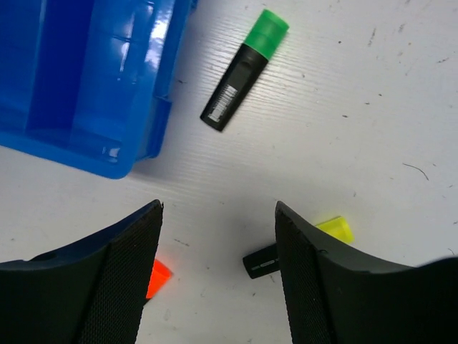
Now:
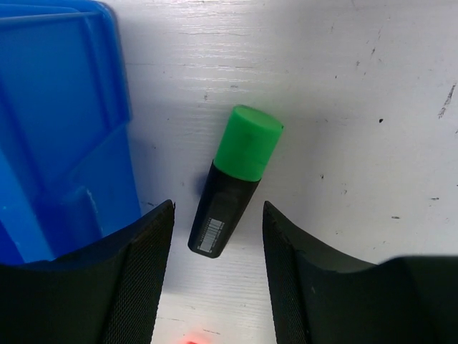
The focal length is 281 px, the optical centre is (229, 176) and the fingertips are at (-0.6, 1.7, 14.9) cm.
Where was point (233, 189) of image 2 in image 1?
[252, 60]
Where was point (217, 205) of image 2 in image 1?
[236, 73]
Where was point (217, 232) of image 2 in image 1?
[229, 100]
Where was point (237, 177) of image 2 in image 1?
[258, 51]
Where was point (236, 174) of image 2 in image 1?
[257, 49]
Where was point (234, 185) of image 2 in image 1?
[254, 57]
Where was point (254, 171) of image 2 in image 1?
[268, 51]
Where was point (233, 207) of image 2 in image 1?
[247, 77]
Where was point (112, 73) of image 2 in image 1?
out of view
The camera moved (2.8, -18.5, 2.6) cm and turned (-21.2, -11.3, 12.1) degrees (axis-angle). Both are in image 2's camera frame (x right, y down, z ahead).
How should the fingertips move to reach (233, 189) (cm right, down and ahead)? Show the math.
In image 1: (252, 60)
Lens distortion: small
Corrected for the turn = (252, 60) rotated by (21.2, 11.3, -12.1) degrees = (278, -109)
Disparity in y = -109 - 189 = -298 px
Pixels from centre = -109 - 176 = -285 px
Depth = (focal length * move down - pixels from centre * move ahead) / disparity = (281 * (-18.5) - (-285) * 2.6) / (-298) = (-5198.5 - (-741)) / (-298) = -4457.5 / (-298) = 15.0 cm
Right of the camera = (x - centre x) * depth / focal length = (233 - 229) * 15.0 / 281 = 0.2 cm
Down from the camera = (y - centre y) * depth / focal length = (189 - 176) * 15.0 / 281 = 0.7 cm
From the fingertips = (right, down, depth) - fingertips = (0.2, 0.7, 15.0) - (-0.6, 1.7, 14.9) = (0.8, -1.0, 0.1) cm
Between the fingers? maybe
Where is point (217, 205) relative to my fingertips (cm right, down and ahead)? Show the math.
In image 1: (236, 73)
Lens distortion: small
Corrected for the turn = (236, 73) rotated by (21.2, 11.3, -12.1) degrees = (260, -80)
Disparity in y = -80 - 205 = -285 px
Pixels from centre = -80 - 176 = -256 px
Depth = (focal length * move down - pixels from centre * move ahead) / disparity = (281 * (-18.5) - (-256) * 2.6) / (-285) = (-5198.5 - (-665.6)) / (-285) = -4532.9 / (-285) = 15.9 cm
Right of the camera = (x - centre x) * depth / focal length = (217 - 229) * 15.9 / 281 = -0.7 cm
Down from the camera = (y - centre y) * depth / focal length = (205 - 176) * 15.9 / 281 = 1.6 cm
From the fingertips = (right, down, depth) - fingertips = (-0.7, 1.6, 15.9) - (-0.6, 1.7, 14.9) = (-0.1, -0.1, 1.0) cm
Between the fingers? maybe
